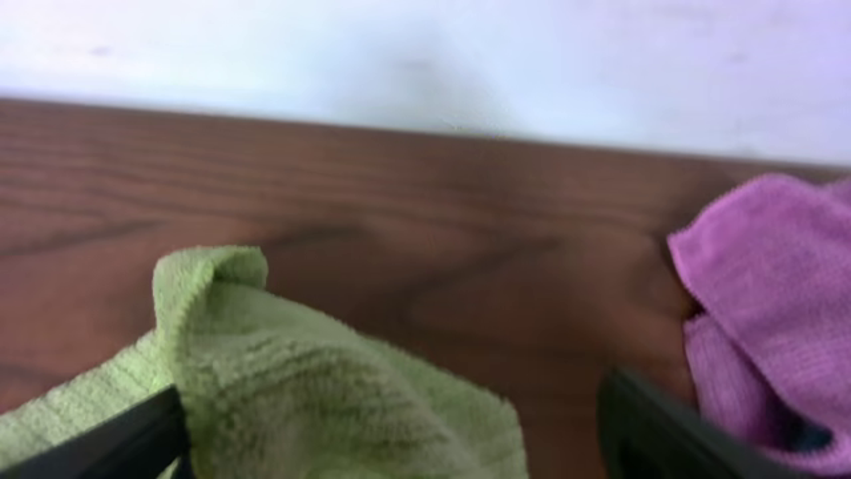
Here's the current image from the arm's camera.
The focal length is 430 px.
Input: For alignment with the purple cloth seen at (761, 252), what lateral step should the arm take?
Output: right by 16.2cm
Input: What's the distance between the gripper's fingertips and the green cloth seen at (314, 405)?
Output: approximately 2.3cm
